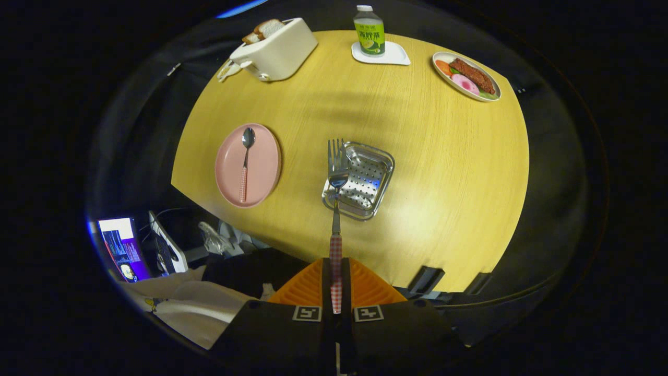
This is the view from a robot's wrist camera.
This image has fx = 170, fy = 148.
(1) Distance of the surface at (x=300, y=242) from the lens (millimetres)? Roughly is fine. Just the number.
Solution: 335
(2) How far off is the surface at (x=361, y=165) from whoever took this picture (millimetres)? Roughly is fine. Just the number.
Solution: 294
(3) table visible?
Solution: yep
